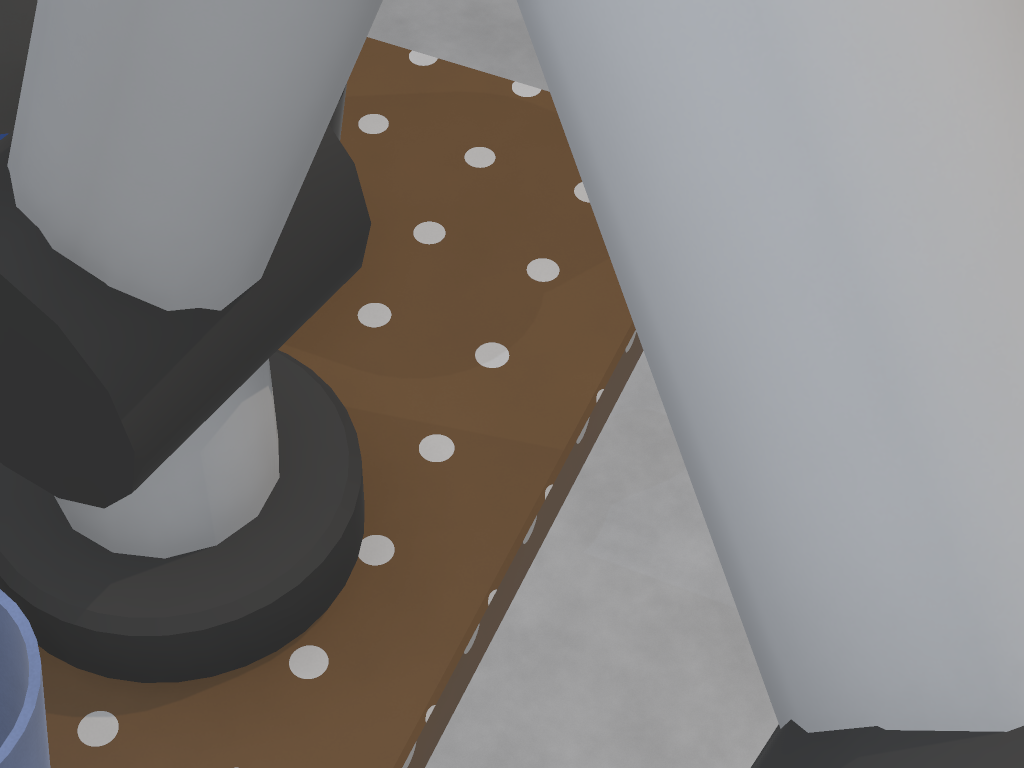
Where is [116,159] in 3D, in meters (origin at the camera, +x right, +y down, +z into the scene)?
(-0.091, -0.052, 0.418)

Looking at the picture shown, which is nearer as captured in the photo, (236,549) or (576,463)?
(236,549)

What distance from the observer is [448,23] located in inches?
75.11

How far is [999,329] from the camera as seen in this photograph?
0.785 feet

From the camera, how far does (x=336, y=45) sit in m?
0.392

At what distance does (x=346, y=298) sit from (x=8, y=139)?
211mm

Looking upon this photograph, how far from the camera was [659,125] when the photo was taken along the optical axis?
0.246 m

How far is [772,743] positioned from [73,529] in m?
0.343

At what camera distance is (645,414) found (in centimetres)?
156.4

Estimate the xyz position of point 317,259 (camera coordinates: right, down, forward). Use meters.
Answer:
(-0.055, -0.035, 0.515)

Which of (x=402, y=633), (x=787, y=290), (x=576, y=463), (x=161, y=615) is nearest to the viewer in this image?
(x=787, y=290)

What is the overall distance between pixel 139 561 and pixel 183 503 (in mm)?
30

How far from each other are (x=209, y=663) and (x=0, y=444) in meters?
0.100

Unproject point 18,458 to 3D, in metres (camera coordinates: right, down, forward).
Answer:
(-0.141, 0.021, 0.520)

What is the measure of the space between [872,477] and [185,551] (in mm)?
358

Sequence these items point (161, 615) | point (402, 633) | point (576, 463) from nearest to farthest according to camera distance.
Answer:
point (161, 615) → point (402, 633) → point (576, 463)

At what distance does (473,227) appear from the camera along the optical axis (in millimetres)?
716

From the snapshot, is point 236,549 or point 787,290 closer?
point 787,290

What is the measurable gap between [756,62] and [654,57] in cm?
1.4

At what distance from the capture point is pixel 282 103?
1.318 feet

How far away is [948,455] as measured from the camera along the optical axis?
9.52 inches

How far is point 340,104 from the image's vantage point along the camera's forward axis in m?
0.624
